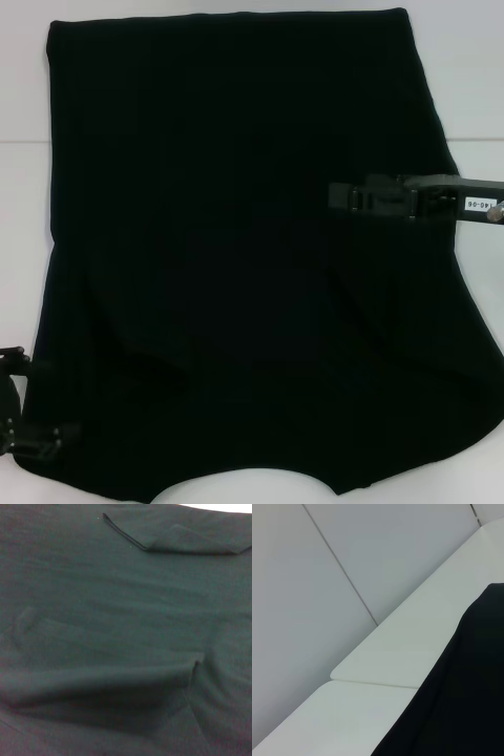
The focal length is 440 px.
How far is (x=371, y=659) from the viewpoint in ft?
2.624

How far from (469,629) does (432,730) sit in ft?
0.699

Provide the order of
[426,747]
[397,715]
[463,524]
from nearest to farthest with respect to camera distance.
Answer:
[426,747] → [397,715] → [463,524]

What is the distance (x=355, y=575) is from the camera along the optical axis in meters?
0.917

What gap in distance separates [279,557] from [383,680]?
0.314 meters

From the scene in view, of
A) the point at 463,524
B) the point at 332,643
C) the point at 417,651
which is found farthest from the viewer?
the point at 463,524

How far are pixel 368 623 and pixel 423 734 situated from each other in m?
0.450

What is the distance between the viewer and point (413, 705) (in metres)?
0.589

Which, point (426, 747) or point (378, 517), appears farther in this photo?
point (378, 517)

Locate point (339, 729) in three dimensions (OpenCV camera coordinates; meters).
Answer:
(-0.058, 0.148, 0.648)

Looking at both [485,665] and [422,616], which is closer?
[485,665]

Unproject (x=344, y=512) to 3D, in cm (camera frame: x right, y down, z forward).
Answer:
(-6.8, -23.6, 88.7)

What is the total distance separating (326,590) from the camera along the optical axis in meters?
0.882

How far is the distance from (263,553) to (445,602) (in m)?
0.350

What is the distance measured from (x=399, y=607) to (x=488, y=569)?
7.92 inches

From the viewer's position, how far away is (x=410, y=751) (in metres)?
0.509

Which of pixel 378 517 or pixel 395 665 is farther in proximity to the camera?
pixel 378 517

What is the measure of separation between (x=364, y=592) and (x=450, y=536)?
0.879ft

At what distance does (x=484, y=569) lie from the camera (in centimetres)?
86.4

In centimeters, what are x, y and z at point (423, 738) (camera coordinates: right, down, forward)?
(5.3, 12.8, 51.7)

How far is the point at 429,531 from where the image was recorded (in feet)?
3.325

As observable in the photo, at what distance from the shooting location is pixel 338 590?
2.944 feet

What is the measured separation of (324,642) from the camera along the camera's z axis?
891mm
